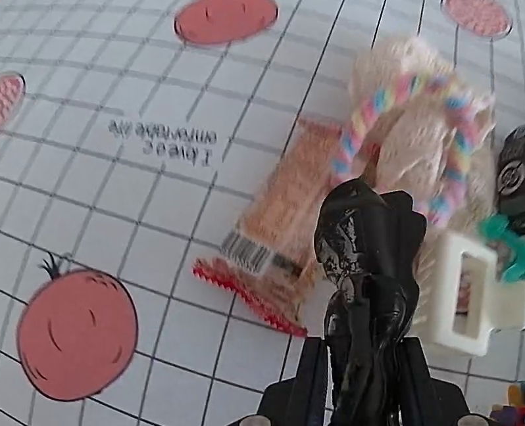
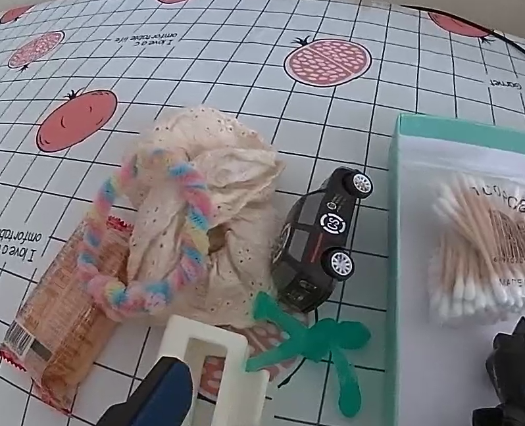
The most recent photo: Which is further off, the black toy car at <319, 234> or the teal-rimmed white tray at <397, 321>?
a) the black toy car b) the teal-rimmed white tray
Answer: a
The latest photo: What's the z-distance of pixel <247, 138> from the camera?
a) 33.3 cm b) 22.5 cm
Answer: b
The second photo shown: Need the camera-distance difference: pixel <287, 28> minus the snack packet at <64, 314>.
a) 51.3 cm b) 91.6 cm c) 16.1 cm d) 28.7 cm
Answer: c
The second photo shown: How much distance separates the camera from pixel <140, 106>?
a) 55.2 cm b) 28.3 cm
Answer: b
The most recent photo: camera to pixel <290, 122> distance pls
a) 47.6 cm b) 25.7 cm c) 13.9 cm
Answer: b
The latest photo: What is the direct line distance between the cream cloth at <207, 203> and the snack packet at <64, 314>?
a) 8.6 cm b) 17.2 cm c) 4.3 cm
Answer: a
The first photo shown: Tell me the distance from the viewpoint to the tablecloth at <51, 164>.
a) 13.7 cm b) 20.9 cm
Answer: b
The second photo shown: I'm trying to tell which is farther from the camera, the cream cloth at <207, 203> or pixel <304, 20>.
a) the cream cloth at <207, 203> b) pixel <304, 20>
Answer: b
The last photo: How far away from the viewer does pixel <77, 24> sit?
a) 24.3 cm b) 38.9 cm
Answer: b
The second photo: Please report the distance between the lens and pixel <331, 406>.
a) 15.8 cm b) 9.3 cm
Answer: a
